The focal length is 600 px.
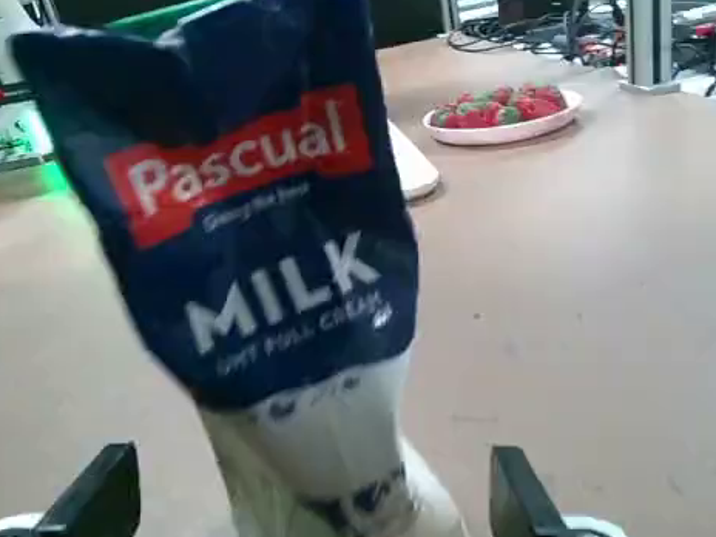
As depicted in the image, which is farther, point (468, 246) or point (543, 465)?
point (468, 246)

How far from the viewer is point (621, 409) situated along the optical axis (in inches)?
10.19

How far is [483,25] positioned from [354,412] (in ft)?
5.224

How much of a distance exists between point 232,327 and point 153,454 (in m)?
0.193

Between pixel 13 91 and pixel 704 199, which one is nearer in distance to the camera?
pixel 704 199

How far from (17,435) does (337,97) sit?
11.94 inches

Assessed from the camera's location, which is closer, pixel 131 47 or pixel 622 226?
pixel 131 47

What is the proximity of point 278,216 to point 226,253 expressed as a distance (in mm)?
13

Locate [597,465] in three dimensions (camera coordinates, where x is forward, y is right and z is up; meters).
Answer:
(0.234, 0.093, -0.076)

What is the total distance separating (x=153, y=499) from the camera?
26.5cm

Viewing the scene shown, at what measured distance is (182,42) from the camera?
106 millimetres

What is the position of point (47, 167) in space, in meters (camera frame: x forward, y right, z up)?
(1.073, -0.568, 0.185)

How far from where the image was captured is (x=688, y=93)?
2.250 ft

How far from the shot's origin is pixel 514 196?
0.502 m

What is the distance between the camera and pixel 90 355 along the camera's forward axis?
39.4cm

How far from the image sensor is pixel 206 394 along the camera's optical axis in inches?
5.27

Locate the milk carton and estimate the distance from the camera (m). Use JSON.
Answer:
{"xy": [273, 286], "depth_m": 0.130}

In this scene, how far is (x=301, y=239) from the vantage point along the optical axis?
12.9 centimetres
